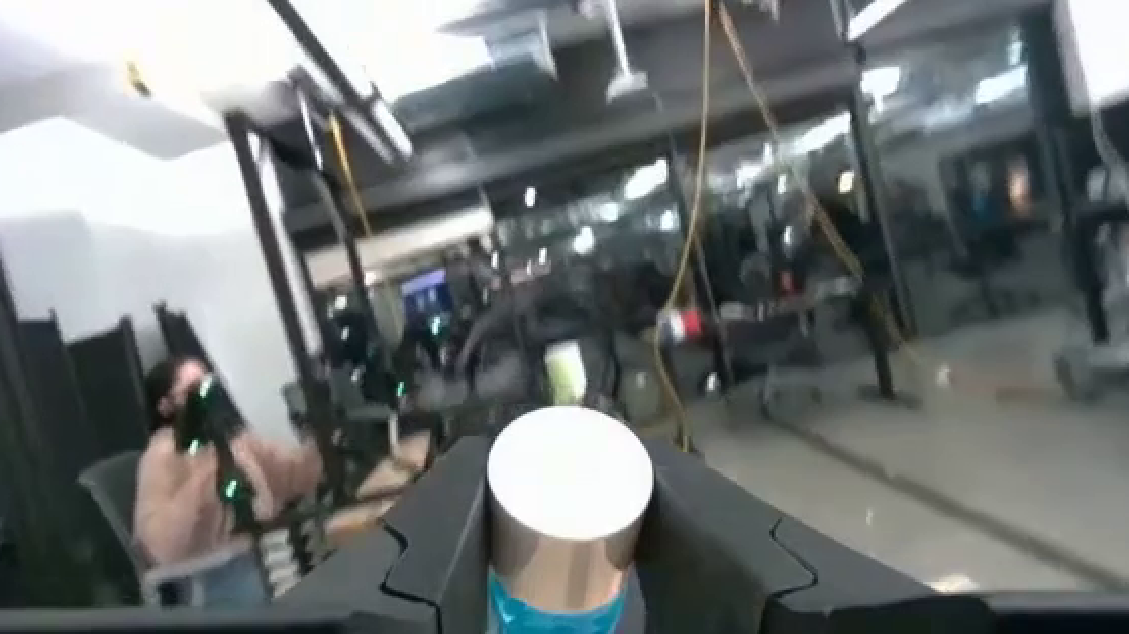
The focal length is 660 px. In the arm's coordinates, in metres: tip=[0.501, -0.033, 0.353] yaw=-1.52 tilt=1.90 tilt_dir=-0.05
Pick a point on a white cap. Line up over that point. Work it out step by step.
White cap: at (568, 481)
Spot straight below the gripper: (570, 467)
Error right in the image ≈ -0.002 m
Error up in the image ≈ -0.010 m
Image right, in the arm's axes = (cos(yaw), sin(yaw)) = (cos(-1.52), sin(-1.52)) = (0.051, -0.999)
Image up, in the arm's axes = (-sin(yaw), cos(yaw)) = (0.999, 0.051)
Move = error right · image right + error up · image up = -0.002 · (0.051, -0.999) + (-0.010) · (0.999, 0.051) = (-0.010, 0.001) m
Goal = tip + move = (0.501, -0.033) + (-0.010, 0.001) = (0.491, -0.032) m
Length of the move = √((-0.010)² + 0.001²) = 0.010 m
Lined up before the move (within 0.02 m)? 0.010 < 0.02, so yes
